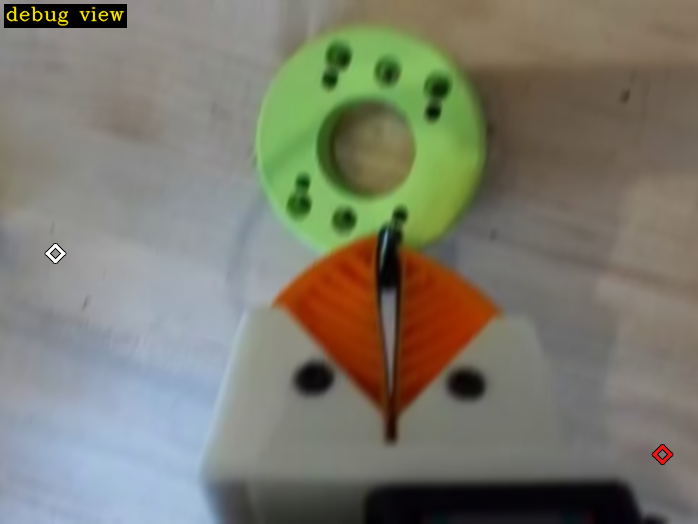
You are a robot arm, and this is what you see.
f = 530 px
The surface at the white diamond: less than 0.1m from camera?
No

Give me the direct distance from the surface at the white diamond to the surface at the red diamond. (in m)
Roughly 0.288m

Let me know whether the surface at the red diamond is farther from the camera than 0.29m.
No

